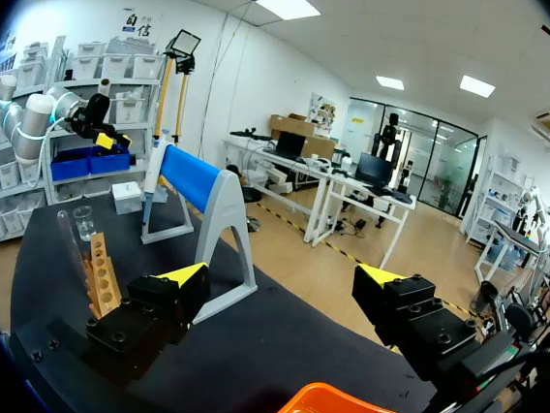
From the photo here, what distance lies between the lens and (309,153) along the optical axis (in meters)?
3.133

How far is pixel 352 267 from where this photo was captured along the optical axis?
5.796 ft

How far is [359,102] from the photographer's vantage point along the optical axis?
4.954 m

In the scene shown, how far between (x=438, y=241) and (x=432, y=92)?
9.912ft

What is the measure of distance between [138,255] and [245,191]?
1.624 meters

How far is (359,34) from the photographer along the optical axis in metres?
1.869

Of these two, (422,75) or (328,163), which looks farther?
(422,75)

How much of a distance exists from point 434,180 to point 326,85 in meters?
3.629

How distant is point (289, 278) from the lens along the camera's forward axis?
1.538 meters

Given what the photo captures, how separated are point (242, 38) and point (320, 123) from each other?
2752mm

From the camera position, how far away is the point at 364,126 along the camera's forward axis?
5.047 m

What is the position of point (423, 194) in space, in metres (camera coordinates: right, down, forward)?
(3.849, -0.263, 4.286)

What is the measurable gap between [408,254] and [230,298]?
242.0 cm

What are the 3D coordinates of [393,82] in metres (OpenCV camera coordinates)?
(2.534, -2.625, 3.246)

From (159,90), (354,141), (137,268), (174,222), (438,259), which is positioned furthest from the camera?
(354,141)

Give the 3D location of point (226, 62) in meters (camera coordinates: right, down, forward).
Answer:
(-0.703, -1.974, 2.264)

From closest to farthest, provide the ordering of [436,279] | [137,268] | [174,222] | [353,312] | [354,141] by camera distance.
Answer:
[137,268] < [174,222] < [353,312] < [436,279] < [354,141]

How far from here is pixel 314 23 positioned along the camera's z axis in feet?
6.262

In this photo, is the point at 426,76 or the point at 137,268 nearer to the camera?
the point at 137,268

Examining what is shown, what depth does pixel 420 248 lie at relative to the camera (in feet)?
7.181

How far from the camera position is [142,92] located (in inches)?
56.77

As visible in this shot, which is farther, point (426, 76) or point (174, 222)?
point (426, 76)

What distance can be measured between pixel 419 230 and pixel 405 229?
0.340m
